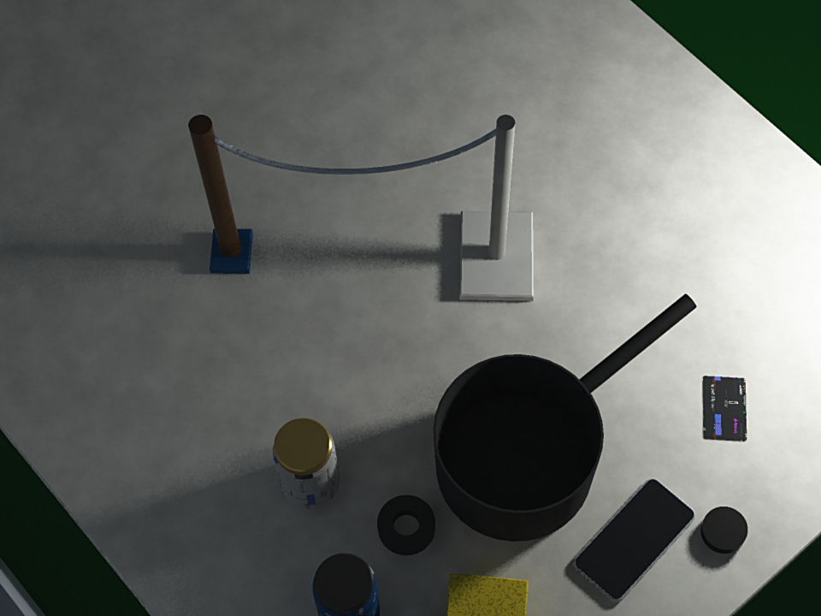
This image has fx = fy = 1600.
Euclidean the surface at (300, 484)–the cap at (723, 530) = 1.7ft
measured distance the jar at (345, 587) to the surface at (138, 118) = 2.6ft
the surface at (459, 587) depth from viewpoint = 6.2ft
closest between the cap at (723, 530) and the surface at (591, 19) = the cap at (723, 530)
the surface at (735, 338) observed depth = 6.7ft
